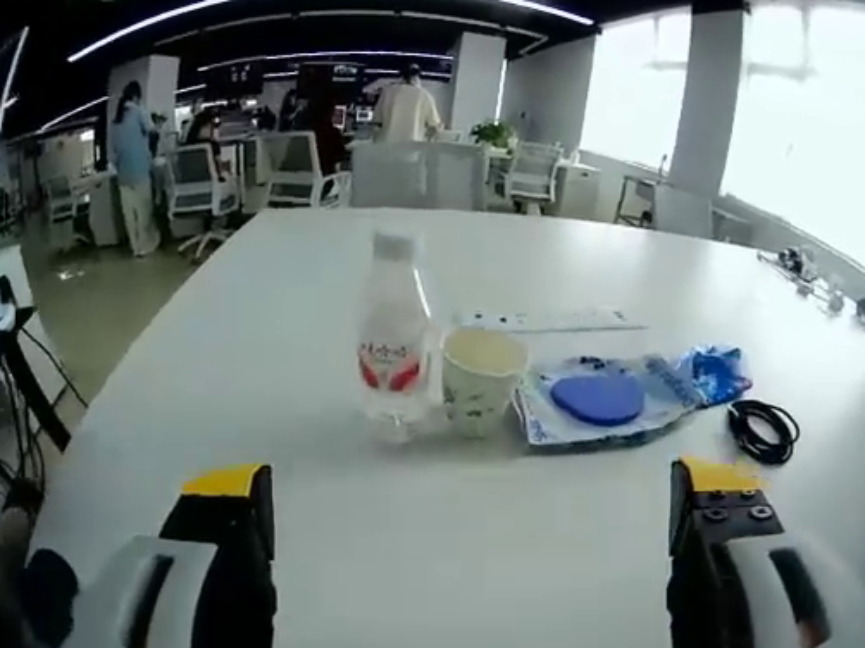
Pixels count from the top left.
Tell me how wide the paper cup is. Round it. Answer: 6 cm
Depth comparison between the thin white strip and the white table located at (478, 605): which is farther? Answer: the thin white strip
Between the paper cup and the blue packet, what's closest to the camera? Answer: the paper cup
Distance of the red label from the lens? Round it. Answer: 26 cm
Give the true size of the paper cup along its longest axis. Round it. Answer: 9 cm
